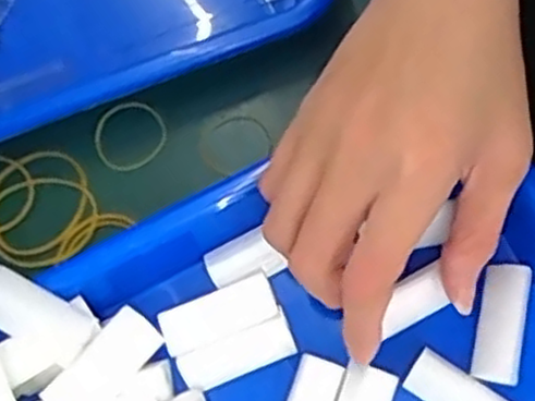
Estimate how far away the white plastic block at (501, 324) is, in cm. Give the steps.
Endpoints: (509, 263), (492, 383)
Actual size ≈ 4.8 cm
Size in pixels = √((509 − 492)² + (383 − 263)²) = 121 px
Focal length ≈ 780 px
Distance from the camera = focal length × actual size ÷ size in pixels = 780 × 4.8 ÷ 121 = 30.9 cm
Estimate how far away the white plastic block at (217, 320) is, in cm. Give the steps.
Endpoints: (163, 337), (273, 293)
Actual size ≈ 4.8 cm
Size in pixels = √((273 − 163)² + (337 − 293)²) = 118 px
Distance from the camera = focal length × actual size ÷ size in pixels = 780 × 4.8 ÷ 118 = 31.7 cm
